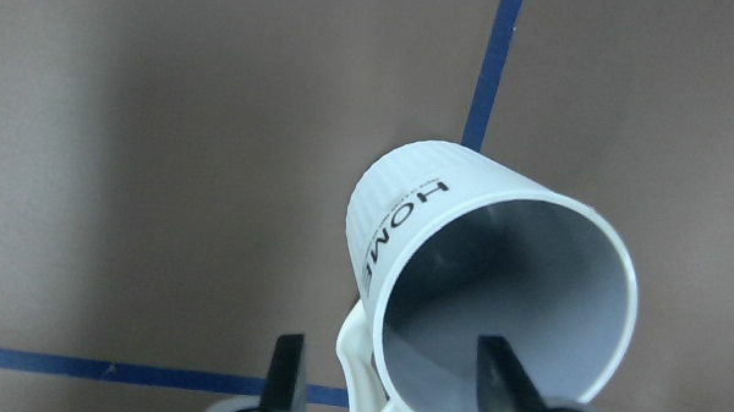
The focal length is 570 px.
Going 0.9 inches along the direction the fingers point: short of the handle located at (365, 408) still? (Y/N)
Y
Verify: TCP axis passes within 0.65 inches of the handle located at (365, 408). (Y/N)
N
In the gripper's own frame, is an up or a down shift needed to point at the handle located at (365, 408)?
down
